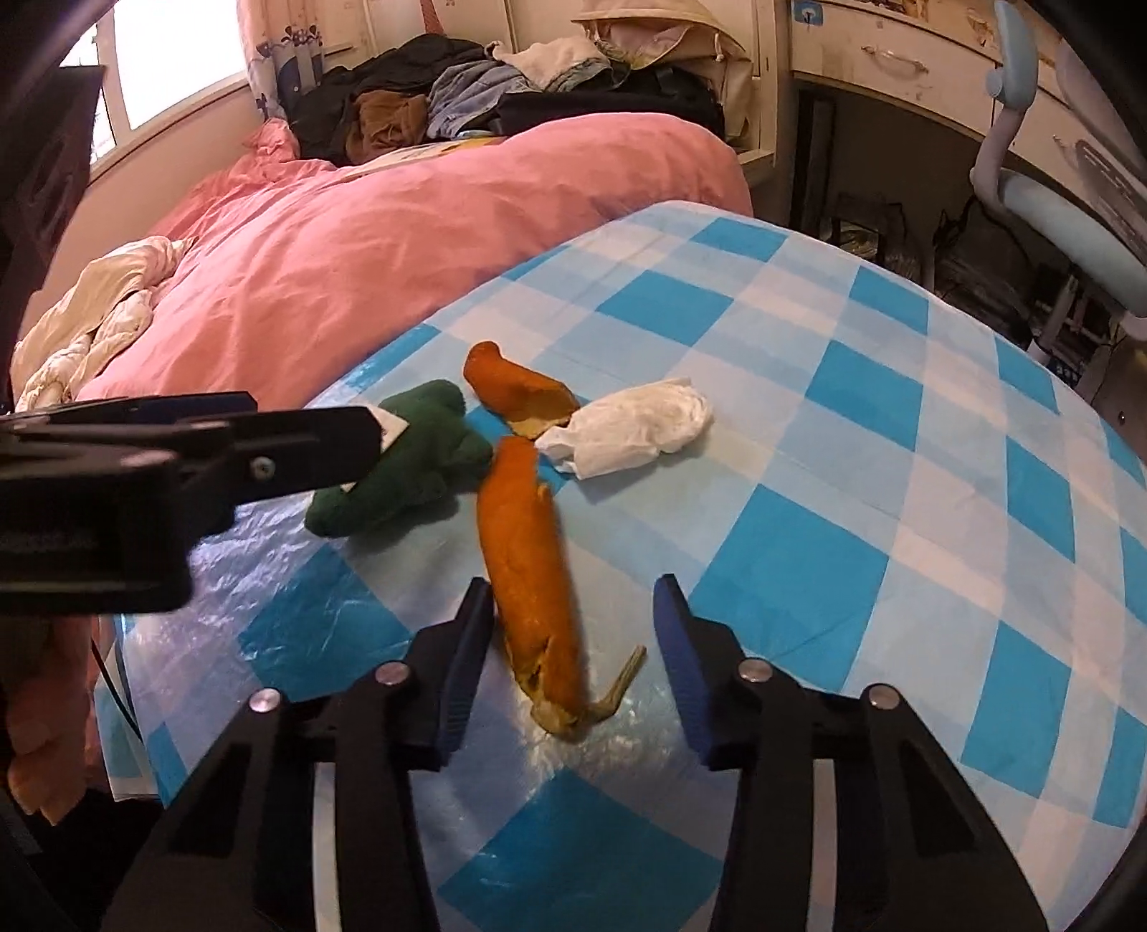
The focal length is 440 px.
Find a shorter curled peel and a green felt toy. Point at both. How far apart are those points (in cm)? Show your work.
Shorter curled peel: pixel (517, 391), depth ≈ 16.4 cm
Green felt toy: pixel (402, 459), depth ≈ 13.6 cm
Gap in the image plane ≈ 4.4 cm
Depth gap = 16.4 - 13.6 = 2.8 cm
Straight-line distance = sqrt(gap in the image plane^2 + depth gap^2) = sqrt(4.4^2 + 2.8^2) = 5.2 cm
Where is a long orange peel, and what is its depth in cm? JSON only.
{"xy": [527, 574], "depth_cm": 11.1}
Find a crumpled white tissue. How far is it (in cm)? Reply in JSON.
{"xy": [631, 431], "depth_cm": 14.8}
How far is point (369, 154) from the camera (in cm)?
66.3
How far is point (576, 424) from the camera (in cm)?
15.1
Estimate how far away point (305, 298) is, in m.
0.214
